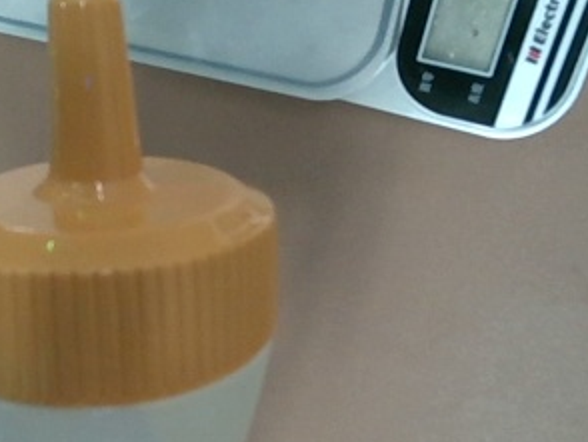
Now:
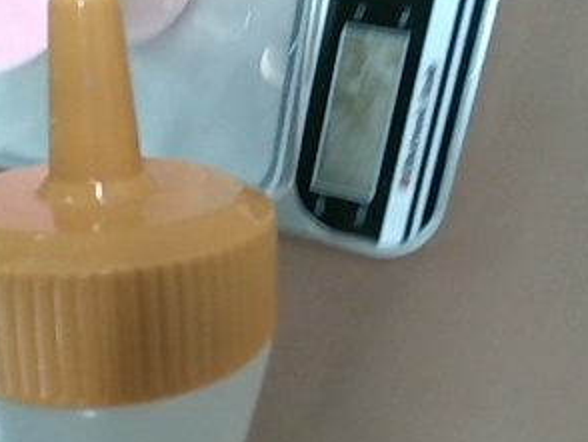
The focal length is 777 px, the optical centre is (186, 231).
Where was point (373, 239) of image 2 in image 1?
[489, 118]
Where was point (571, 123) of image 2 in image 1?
out of view
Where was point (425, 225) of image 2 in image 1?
[554, 103]
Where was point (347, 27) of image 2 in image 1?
out of view
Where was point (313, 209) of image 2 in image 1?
[417, 85]
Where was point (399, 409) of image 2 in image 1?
[489, 291]
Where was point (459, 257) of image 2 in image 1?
[578, 132]
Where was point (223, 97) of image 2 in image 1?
out of view
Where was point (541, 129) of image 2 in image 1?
out of view
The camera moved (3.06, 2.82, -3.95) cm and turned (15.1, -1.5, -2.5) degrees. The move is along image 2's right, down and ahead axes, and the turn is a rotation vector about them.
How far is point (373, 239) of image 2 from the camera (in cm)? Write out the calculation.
Same point in image 1: (489, 118)
Lens distortion: small
Without the rotation = (489, 118) rotated by (-15.1, 1.5, 2.5) degrees = (513, 338)
Disparity in x = 513 - 373 = 140 px
Pixels from centre = 513 - 186 = 327 px
Depth = (focal length × move right - pixels from centre × move ahead) / disparity = (777 × 3.06 - 327 × (-3.95)) / 140 = (2377.62 - (-1291.65)) / 140 = 3669.27 / 140 = 26.2 cm
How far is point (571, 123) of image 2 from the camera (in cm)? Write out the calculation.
Same point in image 1: out of view, so can't triangulate
Estimated depth ≈ 24.9 cm
